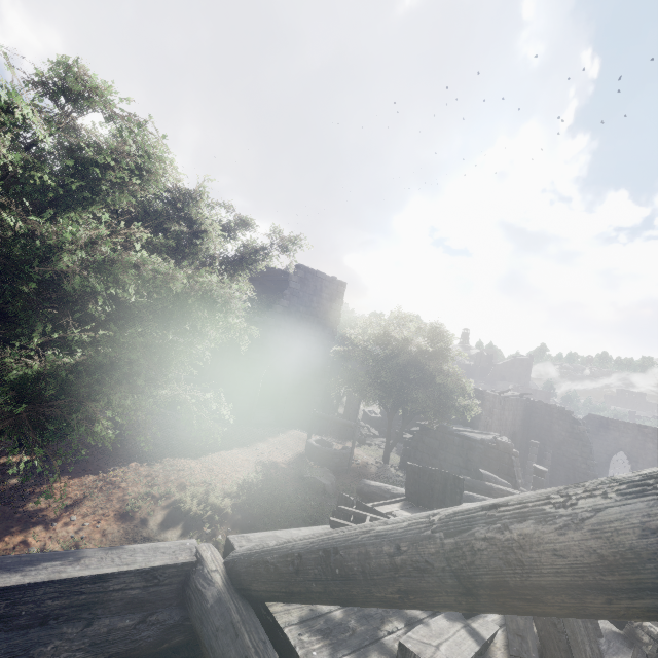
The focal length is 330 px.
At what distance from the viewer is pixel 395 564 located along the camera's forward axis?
1708 mm

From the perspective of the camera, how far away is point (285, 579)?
2367 mm

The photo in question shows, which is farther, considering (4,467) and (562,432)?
(562,432)

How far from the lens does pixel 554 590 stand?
1.20 m

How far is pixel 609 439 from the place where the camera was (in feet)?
109

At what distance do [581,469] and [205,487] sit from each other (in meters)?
30.9

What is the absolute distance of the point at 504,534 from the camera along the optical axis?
4.50 feet

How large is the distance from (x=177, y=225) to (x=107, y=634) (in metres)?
6.83

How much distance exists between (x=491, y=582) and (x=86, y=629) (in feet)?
10.7

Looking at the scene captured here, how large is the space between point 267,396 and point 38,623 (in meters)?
23.4

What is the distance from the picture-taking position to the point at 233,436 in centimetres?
1348

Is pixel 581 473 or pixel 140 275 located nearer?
pixel 140 275

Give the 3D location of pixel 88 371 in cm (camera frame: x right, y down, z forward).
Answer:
(-271, 48, 371)

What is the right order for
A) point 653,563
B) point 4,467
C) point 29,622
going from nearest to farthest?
point 653,563 < point 29,622 < point 4,467

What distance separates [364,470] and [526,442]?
23.2 m

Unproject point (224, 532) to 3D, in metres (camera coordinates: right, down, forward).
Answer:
(-2.40, 4.68, 7.58)

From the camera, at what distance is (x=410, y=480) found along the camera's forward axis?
592 cm

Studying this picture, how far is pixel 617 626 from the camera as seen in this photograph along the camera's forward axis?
364cm

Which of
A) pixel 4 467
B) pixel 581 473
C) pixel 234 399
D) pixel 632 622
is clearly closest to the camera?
pixel 632 622

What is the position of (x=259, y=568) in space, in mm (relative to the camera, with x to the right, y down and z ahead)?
(-564, 1943, 2674)

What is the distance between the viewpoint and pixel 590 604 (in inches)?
45.0

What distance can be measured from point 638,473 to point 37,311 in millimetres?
5492

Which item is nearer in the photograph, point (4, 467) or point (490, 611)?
point (490, 611)
